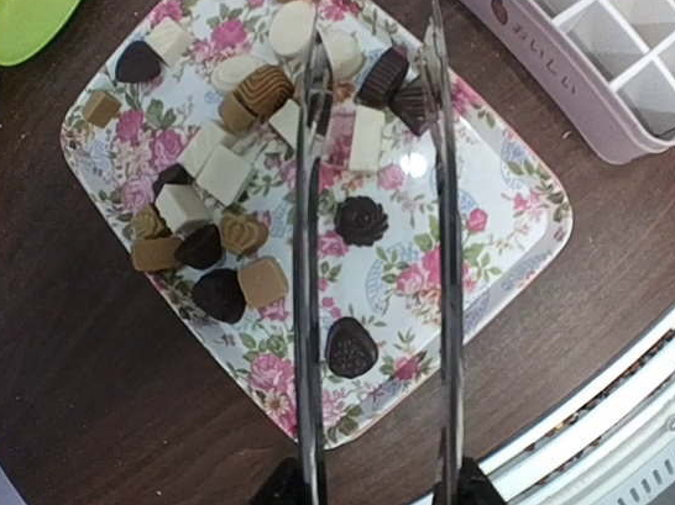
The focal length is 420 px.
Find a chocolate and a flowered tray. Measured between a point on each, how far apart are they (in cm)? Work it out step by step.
Chocolate: pixel (352, 351), depth ≈ 22.3 cm
Flowered tray: pixel (514, 203), depth ≈ 22.9 cm
Gap in the image plane ≈ 12.4 cm
Depth gap = 22.9 - 22.3 = 0.6 cm
Straight-line distance = √(gap in the image plane² + depth gap²) = √(12.4² + 0.6²) = 12.4 cm
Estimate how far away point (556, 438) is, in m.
0.241
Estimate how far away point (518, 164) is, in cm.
22.2
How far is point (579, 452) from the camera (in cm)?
24.5
